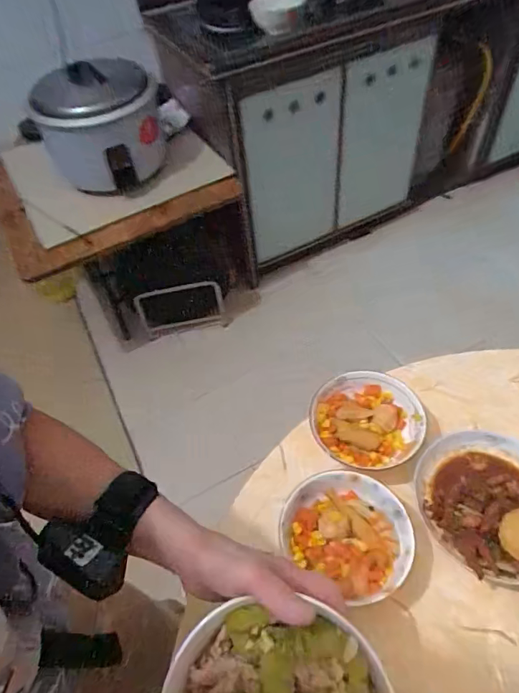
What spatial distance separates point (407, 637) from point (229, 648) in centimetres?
23.3

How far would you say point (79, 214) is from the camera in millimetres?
1475

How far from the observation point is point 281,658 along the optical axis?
29.9 cm

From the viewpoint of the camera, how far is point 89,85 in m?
1.252

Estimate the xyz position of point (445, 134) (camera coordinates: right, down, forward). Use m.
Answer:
(0.897, -1.022, 2.165)

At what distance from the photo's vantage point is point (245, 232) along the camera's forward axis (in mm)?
1471

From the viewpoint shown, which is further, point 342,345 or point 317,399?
point 342,345

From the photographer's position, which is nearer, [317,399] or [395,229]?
[317,399]

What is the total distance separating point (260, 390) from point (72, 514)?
4.028 ft

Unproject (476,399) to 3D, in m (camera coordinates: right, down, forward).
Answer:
(0.308, 0.076, 0.638)

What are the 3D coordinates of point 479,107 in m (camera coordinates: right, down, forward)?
(1.009, -1.098, 2.062)

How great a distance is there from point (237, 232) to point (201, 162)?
0.777 ft

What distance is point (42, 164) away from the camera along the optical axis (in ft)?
4.545

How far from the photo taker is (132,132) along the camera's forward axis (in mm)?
1221

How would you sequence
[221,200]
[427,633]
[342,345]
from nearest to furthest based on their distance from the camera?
1. [427,633]
2. [221,200]
3. [342,345]

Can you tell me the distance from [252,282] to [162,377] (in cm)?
62.8

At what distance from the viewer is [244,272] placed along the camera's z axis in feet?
5.065

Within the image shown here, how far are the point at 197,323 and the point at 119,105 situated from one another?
2.630 feet

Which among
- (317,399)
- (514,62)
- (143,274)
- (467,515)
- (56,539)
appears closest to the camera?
(56,539)

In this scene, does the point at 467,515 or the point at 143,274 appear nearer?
the point at 467,515

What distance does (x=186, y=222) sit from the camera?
1.324 m

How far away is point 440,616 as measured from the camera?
0.470 metres

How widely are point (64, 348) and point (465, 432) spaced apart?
155.0 centimetres
